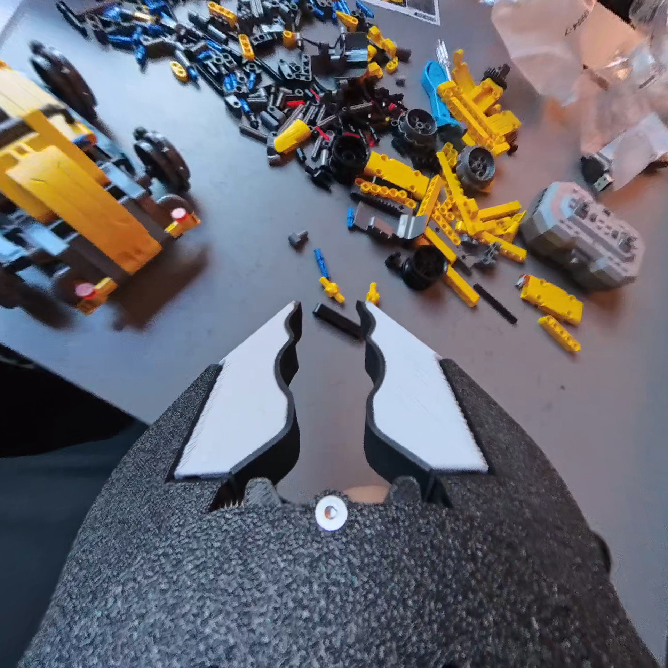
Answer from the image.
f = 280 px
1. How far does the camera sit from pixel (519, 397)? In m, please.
Approximately 0.225 m.
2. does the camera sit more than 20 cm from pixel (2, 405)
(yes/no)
Yes.
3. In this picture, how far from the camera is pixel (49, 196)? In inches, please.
Close to 5.2 in.
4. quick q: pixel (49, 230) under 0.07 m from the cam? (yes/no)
No.
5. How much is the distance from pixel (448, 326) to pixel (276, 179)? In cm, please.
I get 18.2 cm.
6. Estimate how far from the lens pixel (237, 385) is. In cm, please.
8.5 cm from the camera.
